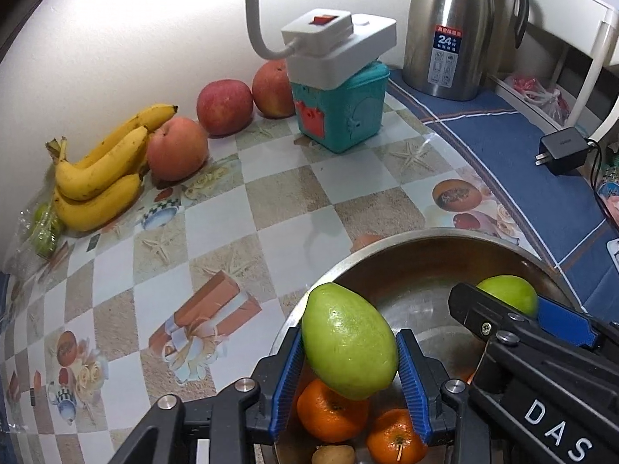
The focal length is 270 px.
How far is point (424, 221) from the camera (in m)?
0.21
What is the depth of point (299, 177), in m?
0.24
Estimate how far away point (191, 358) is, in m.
0.16
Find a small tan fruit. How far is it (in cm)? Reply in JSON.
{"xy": [333, 461], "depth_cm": 11.9}
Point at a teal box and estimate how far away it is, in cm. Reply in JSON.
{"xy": [340, 116], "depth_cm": 21.5}
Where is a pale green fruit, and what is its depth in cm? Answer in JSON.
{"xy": [350, 347], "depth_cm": 9.6}
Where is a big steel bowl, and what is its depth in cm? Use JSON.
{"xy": [406, 274], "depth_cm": 18.0}
